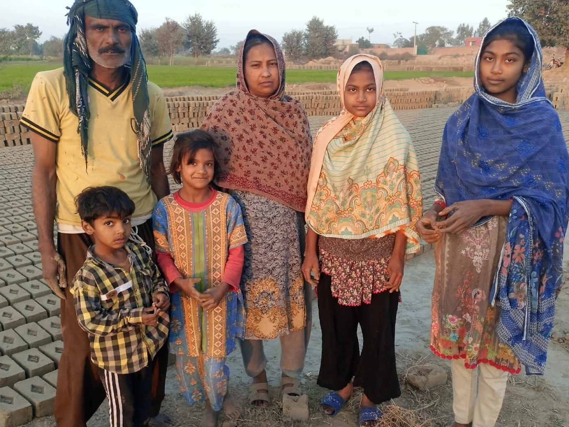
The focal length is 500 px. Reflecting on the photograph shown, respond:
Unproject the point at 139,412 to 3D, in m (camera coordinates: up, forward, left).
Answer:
(-0.92, 2.32, 0.67)

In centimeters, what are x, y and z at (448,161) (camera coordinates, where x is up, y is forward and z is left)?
(23, 223, -73)

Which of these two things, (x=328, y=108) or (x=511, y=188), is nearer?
(x=511, y=188)

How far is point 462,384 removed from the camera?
7.74 feet

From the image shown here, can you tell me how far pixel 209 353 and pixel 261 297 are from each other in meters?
0.37

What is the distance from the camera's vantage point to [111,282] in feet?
6.80

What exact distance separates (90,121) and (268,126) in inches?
31.0

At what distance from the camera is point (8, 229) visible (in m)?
4.73

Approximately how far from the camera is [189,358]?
8.26 feet

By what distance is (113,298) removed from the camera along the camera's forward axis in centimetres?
208

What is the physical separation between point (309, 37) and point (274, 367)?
57468mm

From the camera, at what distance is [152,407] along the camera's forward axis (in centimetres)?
247

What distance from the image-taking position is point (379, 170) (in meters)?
2.29

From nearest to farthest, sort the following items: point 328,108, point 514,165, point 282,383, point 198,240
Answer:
point 514,165 < point 198,240 < point 282,383 < point 328,108

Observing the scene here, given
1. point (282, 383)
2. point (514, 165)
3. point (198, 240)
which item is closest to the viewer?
point (514, 165)

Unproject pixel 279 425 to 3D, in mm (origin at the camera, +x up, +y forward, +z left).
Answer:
(-1102, 2576, 25)

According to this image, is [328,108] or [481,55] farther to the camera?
[328,108]

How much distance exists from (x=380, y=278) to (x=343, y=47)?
2886 inches

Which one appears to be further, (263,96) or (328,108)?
(328,108)

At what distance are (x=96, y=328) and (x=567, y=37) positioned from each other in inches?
1169

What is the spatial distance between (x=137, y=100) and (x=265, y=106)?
1.92 ft

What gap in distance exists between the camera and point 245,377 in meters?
3.03

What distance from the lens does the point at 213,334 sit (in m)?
2.43
